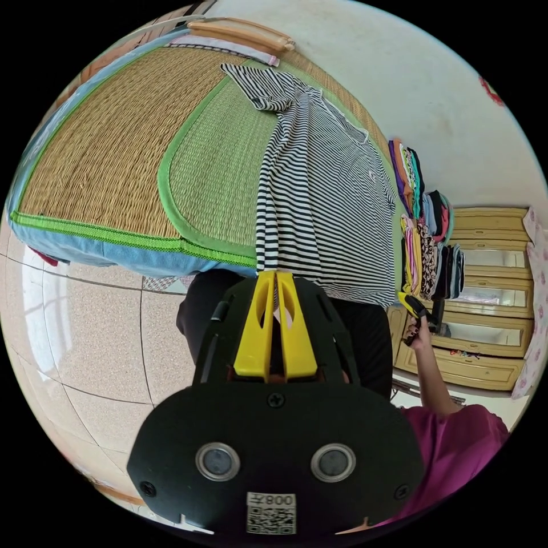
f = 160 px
Give an estimate of the distance between point x=236, y=251 and point x=260, y=401. (Unit: millimeters)
224 millimeters
how far apart point x=248, y=181 and point x=145, y=357
(Unit: millimeters)
1016 millimeters
Give an estimate of the distance between point x=144, y=241 and point x=379, y=266. (Unit: millimeters)
714 millimeters
How far into the scene is point x=144, y=241, counting from the camera (millimeters)?
172 millimeters
What's the camera's distance to point x=248, y=181 (millimeters)?
254 millimeters
